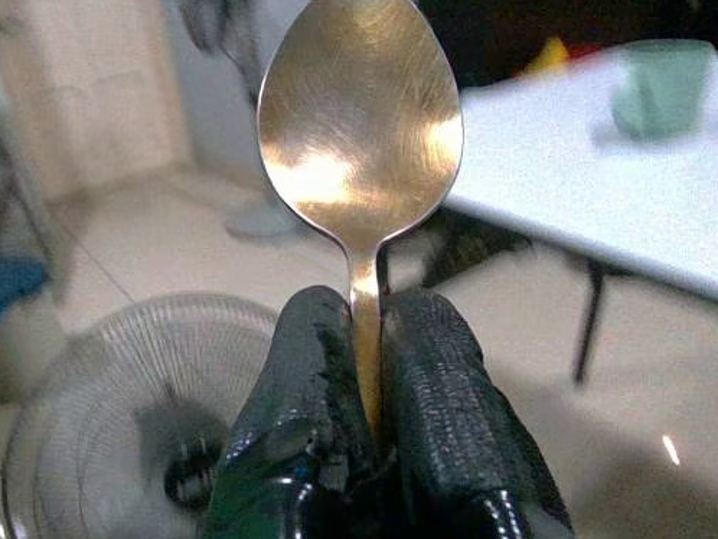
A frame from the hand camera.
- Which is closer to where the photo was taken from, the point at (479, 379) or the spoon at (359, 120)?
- That would be the point at (479, 379).
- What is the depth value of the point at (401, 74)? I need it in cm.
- It's roughly 11.7 cm from the lens.
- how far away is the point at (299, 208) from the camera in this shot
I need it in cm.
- Around 11.6 cm.
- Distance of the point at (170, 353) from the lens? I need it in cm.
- Looks like 72.1 cm.
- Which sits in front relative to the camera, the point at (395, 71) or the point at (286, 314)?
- The point at (286, 314).
